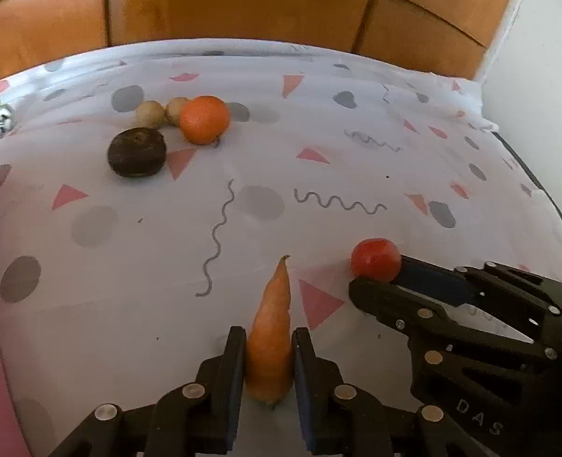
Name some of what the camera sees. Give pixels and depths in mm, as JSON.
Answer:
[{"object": "orange", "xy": [205, 119], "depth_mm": 192}, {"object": "dark brown round fruit", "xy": [137, 153], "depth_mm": 161}, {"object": "carrot", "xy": [272, 337], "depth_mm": 103}]

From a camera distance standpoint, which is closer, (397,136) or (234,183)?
(234,183)

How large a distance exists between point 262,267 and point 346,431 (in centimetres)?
9.8

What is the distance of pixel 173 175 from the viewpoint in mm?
181

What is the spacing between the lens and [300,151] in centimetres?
23.2

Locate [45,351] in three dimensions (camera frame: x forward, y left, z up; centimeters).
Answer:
(9.0, 10.9, -5.4)

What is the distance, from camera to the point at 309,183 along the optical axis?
0.207 meters

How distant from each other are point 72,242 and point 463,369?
19.2 cm

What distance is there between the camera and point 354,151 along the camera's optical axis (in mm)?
253

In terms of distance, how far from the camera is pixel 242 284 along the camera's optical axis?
141 millimetres

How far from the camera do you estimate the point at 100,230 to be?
140 millimetres

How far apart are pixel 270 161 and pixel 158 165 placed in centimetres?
8.2

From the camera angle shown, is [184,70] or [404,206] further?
[184,70]

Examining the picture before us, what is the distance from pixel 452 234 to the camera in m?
0.210

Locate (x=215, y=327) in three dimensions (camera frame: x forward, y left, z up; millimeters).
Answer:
(123, 30, -45)

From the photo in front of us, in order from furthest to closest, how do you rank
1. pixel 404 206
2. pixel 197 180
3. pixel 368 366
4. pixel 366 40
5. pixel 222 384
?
pixel 366 40 → pixel 404 206 → pixel 197 180 → pixel 368 366 → pixel 222 384

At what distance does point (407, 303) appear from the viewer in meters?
0.118

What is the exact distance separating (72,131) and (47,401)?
0.675 ft
